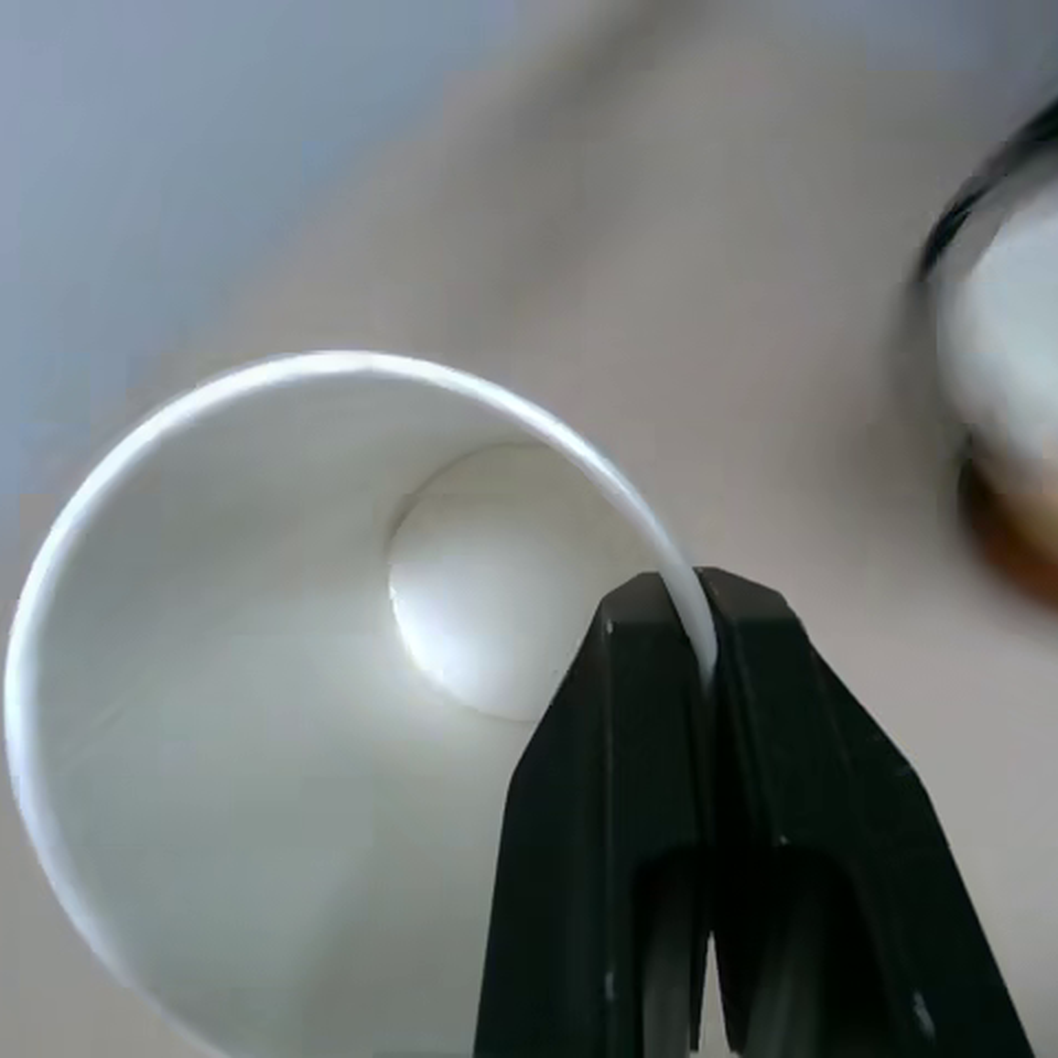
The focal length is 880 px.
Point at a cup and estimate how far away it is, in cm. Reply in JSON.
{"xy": [307, 607], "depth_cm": 12.6}
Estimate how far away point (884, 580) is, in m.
0.324
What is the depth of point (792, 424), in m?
0.368
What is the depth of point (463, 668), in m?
0.146
